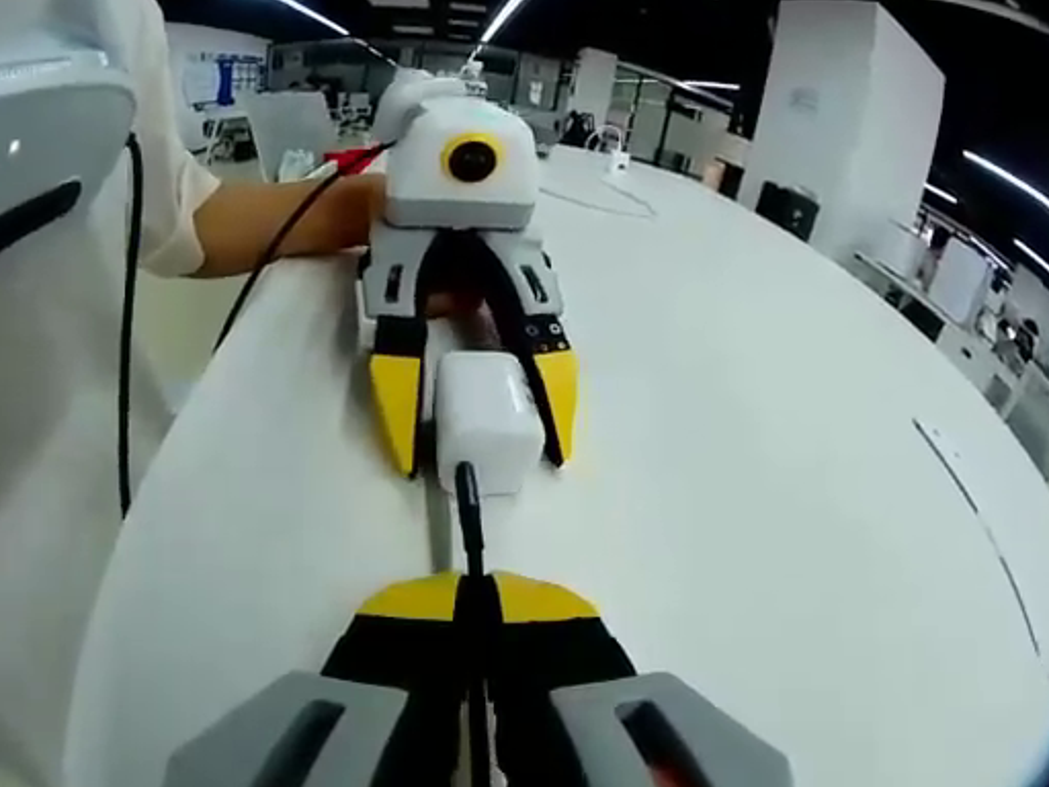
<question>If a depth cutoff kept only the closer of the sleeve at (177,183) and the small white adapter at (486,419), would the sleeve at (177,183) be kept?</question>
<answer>No.</answer>
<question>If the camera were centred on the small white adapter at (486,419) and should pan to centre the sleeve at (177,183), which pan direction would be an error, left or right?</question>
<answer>Right.</answer>
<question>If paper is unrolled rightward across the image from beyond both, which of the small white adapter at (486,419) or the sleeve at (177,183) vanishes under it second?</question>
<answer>The small white adapter.</answer>
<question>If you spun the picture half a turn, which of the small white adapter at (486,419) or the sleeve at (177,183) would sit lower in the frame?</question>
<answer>The sleeve.</answer>
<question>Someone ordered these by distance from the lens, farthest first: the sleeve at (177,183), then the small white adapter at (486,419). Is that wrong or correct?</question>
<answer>Correct.</answer>
